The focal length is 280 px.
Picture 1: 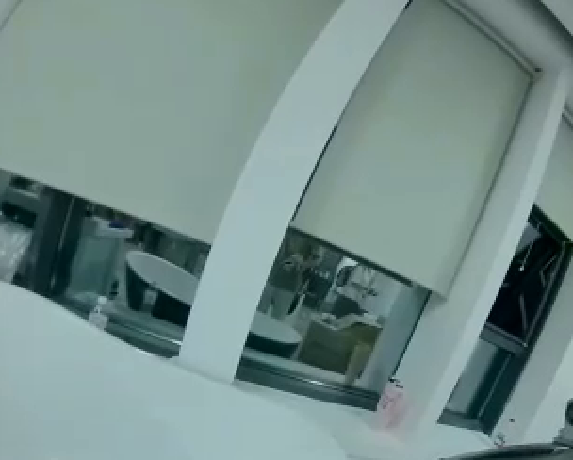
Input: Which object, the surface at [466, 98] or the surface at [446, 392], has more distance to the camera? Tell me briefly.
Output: The surface at [466, 98] is deeper.
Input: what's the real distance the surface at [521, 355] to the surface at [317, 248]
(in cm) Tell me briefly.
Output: Around 141.1 centimeters, point to point.
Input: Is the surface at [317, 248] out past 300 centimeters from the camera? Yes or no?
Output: no
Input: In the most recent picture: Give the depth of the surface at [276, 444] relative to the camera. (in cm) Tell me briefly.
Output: Estimated at 79.2 centimeters.
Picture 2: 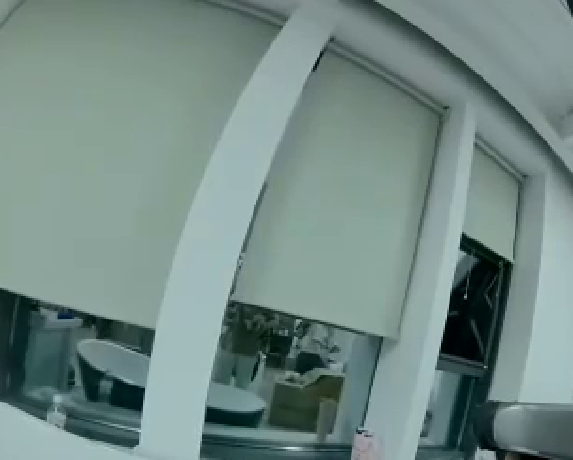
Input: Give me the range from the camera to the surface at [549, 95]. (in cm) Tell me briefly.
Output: Close to 136.7 centimeters.
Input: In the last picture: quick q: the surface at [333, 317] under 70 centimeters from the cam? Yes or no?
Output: no
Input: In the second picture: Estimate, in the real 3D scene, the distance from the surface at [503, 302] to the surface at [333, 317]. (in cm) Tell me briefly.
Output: About 124.2 centimeters apart.
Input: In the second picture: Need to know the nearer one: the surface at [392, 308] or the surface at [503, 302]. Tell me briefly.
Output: the surface at [392, 308]
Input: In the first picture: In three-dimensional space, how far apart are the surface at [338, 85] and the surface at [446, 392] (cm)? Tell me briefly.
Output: Roughly 126.9 centimeters in a straight line.
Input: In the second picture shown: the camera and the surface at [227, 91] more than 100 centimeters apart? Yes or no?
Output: yes
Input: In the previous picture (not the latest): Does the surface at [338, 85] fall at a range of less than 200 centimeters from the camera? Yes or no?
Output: yes
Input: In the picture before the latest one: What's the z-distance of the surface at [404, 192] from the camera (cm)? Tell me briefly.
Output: The camera is 114.4 centimeters from the surface at [404, 192].
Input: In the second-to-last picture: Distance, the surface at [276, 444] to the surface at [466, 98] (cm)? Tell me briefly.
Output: It's about 166.8 centimeters.
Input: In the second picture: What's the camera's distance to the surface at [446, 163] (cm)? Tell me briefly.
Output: Roughly 140.4 centimeters.
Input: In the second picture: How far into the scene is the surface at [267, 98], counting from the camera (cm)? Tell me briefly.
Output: Maybe 119.4 centimeters.
